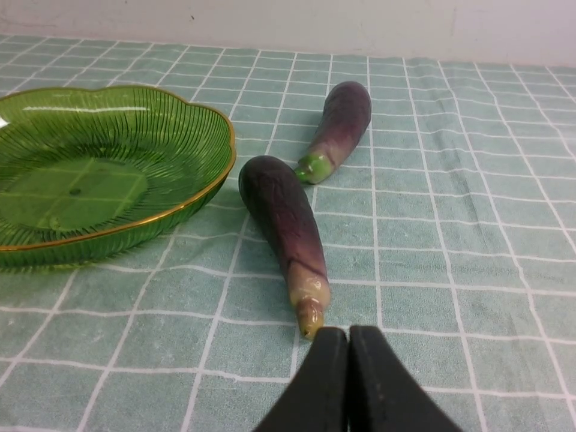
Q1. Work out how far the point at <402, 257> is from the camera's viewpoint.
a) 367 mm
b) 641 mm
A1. a) 367 mm

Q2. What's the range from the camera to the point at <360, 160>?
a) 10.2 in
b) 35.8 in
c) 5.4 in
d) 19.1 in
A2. d) 19.1 in

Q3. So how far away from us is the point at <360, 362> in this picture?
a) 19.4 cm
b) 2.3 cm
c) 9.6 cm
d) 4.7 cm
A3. c) 9.6 cm

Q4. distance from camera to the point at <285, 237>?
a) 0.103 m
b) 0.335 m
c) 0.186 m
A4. b) 0.335 m

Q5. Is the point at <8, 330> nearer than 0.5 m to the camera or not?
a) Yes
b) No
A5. a) Yes

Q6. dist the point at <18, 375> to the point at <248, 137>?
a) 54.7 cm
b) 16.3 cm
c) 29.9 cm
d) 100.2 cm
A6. c) 29.9 cm

